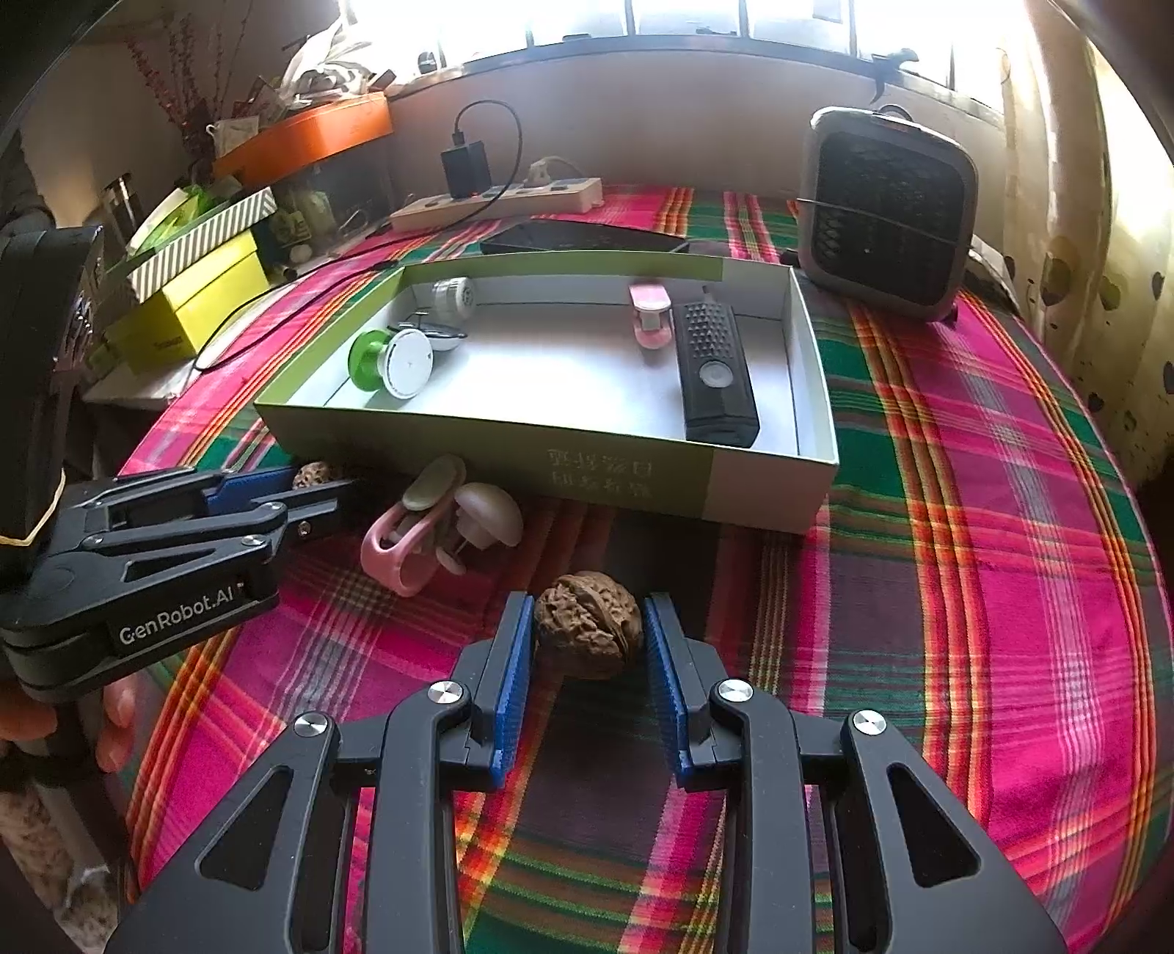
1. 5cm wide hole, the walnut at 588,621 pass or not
Yes.
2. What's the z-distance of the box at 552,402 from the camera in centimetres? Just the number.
19.9
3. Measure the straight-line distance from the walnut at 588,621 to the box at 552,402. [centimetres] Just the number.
11.6
